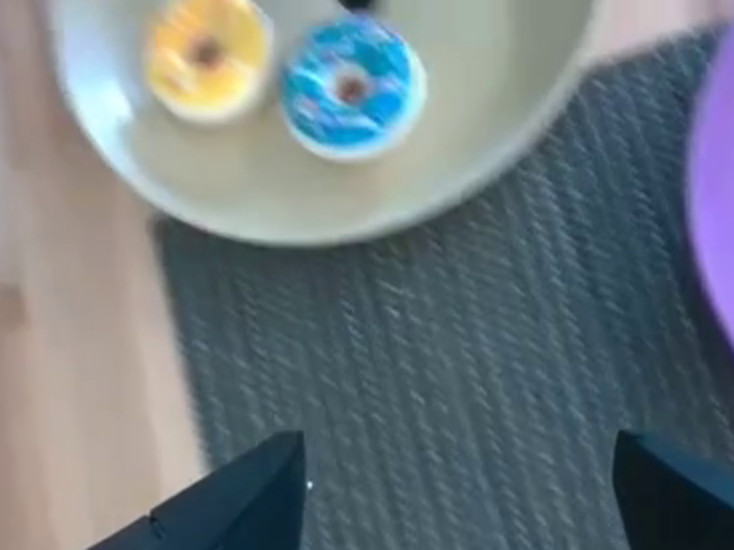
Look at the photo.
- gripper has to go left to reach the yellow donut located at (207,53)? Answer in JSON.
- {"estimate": true}
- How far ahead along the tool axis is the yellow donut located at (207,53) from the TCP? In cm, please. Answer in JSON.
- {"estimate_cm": 15.9}
